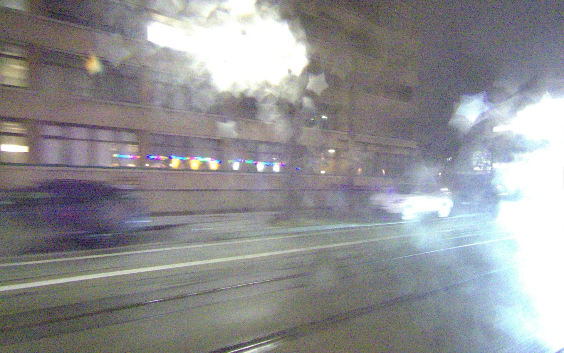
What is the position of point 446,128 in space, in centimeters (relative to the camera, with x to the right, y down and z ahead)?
(878, -263, 1568)

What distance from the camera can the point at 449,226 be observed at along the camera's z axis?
976cm

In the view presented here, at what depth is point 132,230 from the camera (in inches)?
288

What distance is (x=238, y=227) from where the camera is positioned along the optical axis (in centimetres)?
904

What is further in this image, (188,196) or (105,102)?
(105,102)

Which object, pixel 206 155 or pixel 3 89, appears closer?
pixel 3 89

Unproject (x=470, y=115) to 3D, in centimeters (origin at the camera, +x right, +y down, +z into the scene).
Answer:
(1063, -347, 1648)

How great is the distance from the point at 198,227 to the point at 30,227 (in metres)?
3.85

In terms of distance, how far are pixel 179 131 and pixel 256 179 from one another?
22.7 feet

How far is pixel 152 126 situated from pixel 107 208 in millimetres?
14603

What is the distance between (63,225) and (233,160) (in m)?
17.4

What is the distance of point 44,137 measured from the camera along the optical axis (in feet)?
56.4

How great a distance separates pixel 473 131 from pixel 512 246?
1194cm

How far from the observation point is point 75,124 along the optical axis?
17.9 metres

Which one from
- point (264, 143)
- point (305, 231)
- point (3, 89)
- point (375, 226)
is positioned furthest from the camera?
point (264, 143)

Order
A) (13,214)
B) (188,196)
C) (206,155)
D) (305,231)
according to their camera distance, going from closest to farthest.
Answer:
(13,214) → (305,231) → (188,196) → (206,155)

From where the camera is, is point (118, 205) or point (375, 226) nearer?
point (118, 205)

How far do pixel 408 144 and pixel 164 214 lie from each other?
30.3 m

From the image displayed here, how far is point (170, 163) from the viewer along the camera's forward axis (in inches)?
834

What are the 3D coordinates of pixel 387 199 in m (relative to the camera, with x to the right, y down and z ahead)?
(4.41, 0.84, 12.38)

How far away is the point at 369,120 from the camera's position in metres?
31.1

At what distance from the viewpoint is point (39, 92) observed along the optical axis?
55.2ft

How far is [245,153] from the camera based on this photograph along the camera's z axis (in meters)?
24.1
